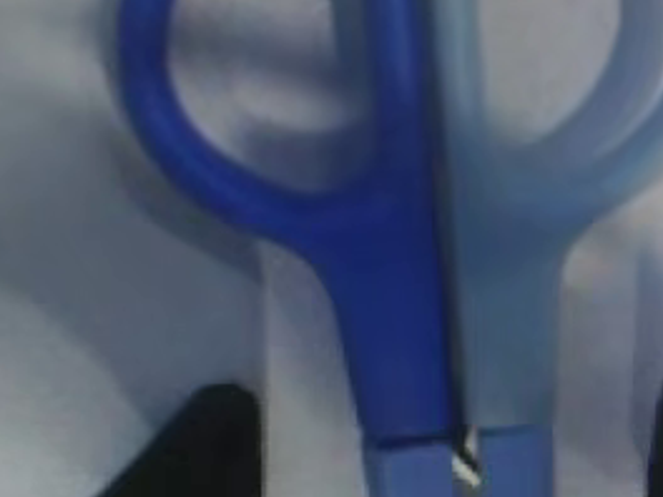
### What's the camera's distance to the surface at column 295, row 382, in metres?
0.121 m

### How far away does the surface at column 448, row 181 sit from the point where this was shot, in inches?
4.4 in

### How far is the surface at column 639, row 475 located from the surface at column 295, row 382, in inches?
1.4 in

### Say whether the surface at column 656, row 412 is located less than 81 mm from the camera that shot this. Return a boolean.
False

